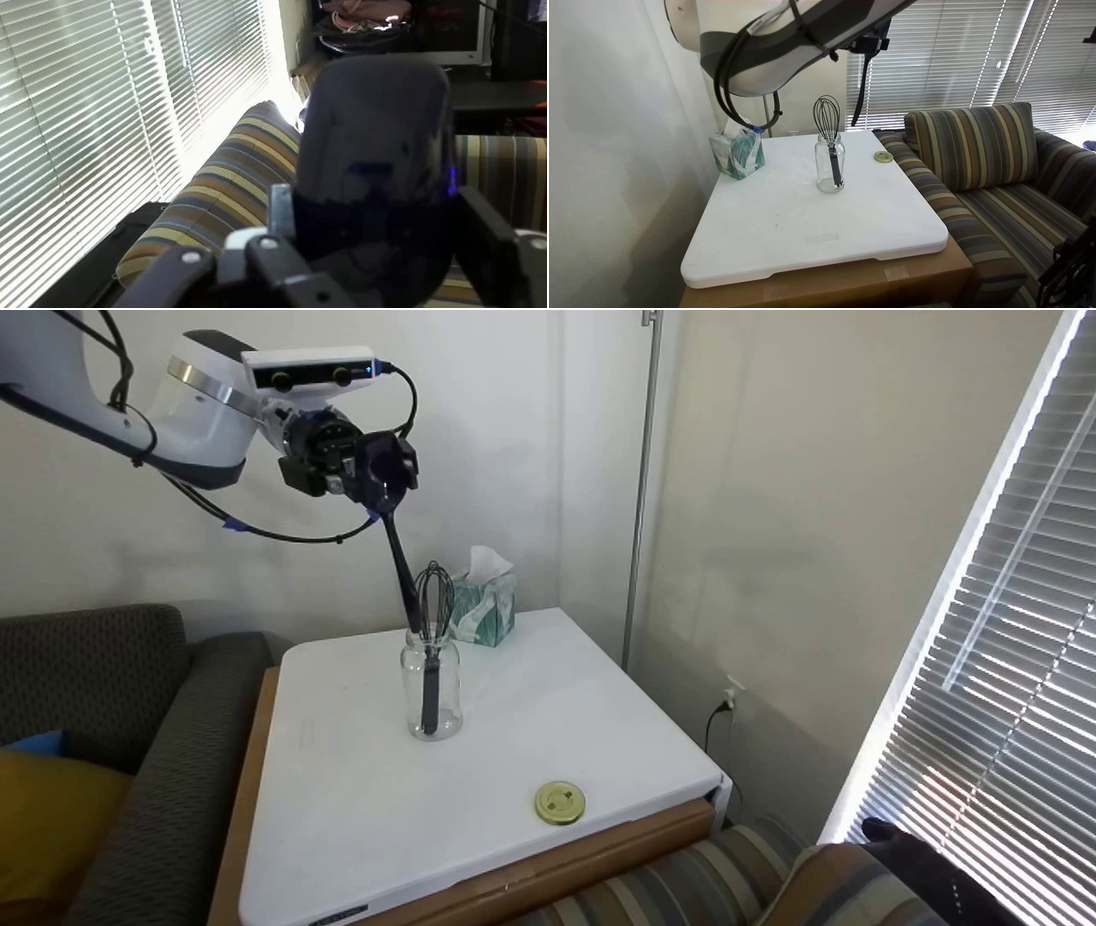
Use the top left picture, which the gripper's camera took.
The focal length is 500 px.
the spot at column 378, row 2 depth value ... 2.6 meters
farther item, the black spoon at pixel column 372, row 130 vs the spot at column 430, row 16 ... the spot at column 430, row 16
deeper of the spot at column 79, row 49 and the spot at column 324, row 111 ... the spot at column 79, row 49
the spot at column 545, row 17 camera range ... 2.3 meters
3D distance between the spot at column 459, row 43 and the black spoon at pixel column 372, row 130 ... 3.0 meters
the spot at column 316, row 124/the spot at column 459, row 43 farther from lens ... the spot at column 459, row 43
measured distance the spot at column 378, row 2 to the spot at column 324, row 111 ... 2.6 meters
